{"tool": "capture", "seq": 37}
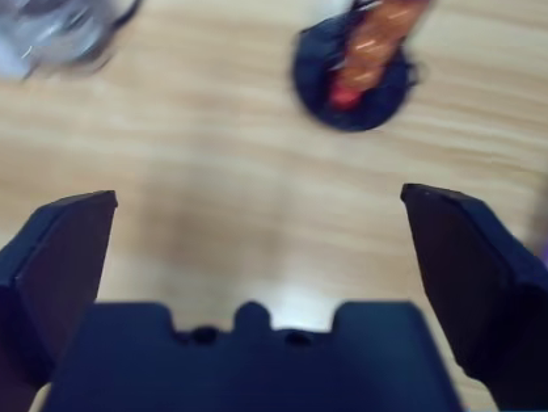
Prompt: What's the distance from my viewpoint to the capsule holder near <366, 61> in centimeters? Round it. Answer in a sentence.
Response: It's about 27 cm away.

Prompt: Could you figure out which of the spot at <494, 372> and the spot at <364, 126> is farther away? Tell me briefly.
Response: Farther: the spot at <364, 126>

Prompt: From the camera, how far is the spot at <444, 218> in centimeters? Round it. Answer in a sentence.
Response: That's 10 cm.

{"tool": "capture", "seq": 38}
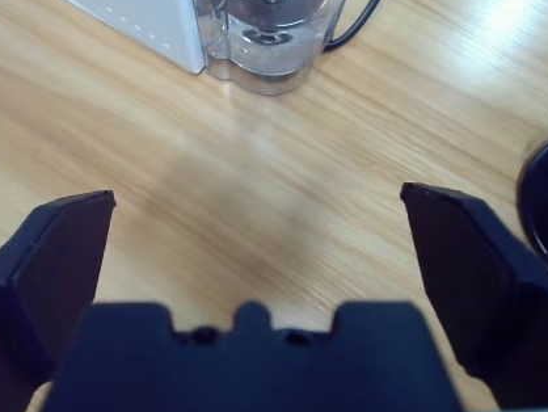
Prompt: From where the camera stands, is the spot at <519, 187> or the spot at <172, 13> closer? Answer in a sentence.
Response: That would be the spot at <172, 13>.

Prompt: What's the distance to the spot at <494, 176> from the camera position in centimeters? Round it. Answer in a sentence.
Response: I'd say 28 cm.

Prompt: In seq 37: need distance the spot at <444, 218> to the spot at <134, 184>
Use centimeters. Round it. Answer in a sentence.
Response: That's roughly 28 cm.

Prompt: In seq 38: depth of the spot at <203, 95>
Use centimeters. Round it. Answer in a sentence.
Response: The spot at <203, 95> sits about 28 cm away.

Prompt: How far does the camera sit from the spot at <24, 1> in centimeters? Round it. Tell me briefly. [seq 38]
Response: Roughly 28 cm.

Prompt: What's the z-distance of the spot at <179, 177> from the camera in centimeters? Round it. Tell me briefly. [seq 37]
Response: 33 cm, roughly.

